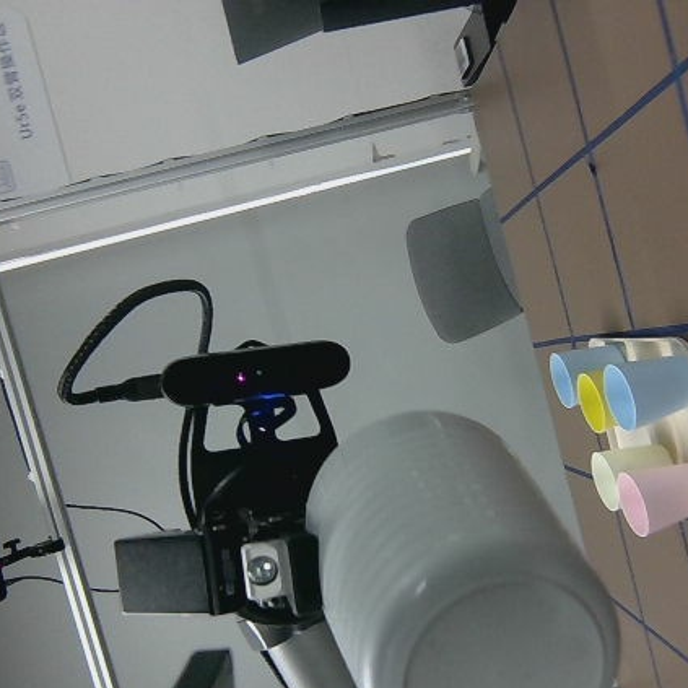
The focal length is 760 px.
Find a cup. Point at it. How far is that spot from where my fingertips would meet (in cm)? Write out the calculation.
Where the fingertips would meet: pixel (460, 662), depth: about 16.0 cm
Cup: pixel (659, 496), depth: about 84.3 cm
Ahead = object depth - fingertip depth = 84.3 - 16.0 = 68.3 cm
Right of the fingertips: about 27.2 cm
Down from the fingertips: about 6.1 cm
Straight-line distance = sqrt(ahead^2 + right^2 + down^2) = sqrt(68.3^2 + 27.2^2 + 6.1^2) = 73.8 cm
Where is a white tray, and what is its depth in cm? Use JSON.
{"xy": [685, 431], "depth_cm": 87.6}
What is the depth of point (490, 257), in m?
2.108
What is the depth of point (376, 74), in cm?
250.2
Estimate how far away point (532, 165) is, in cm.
115.3
